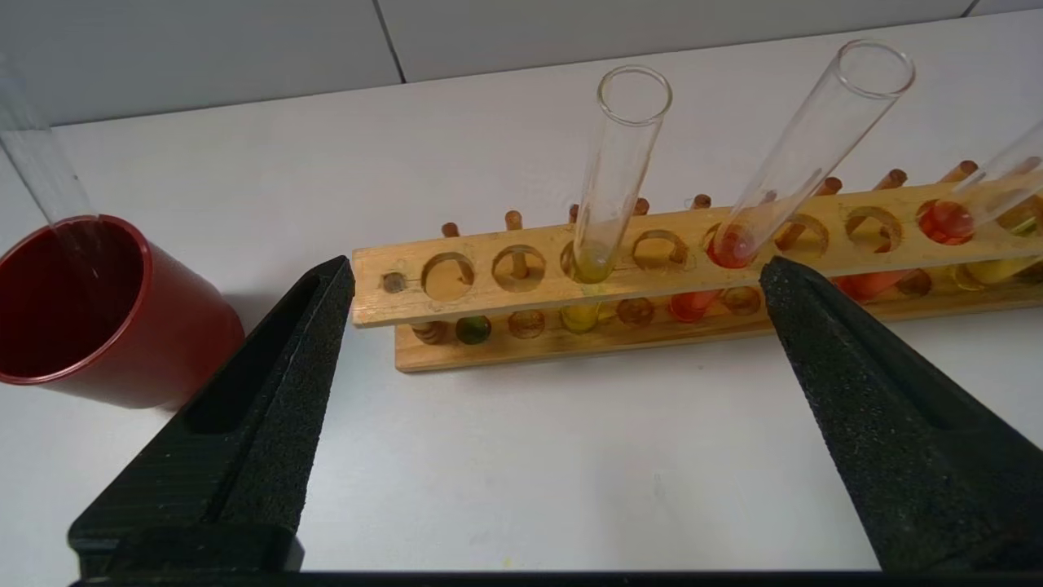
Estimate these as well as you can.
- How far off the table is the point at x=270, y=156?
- About 0.0 cm
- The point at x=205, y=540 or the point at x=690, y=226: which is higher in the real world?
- The point at x=205, y=540
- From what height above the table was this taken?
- About 29.0 cm
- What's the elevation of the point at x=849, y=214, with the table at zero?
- About 8.5 cm
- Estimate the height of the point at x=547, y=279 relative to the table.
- About 8.7 cm
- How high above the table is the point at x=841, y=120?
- About 17.9 cm
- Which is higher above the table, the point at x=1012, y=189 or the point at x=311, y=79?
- The point at x=1012, y=189
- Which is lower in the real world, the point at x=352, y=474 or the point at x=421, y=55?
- The point at x=352, y=474
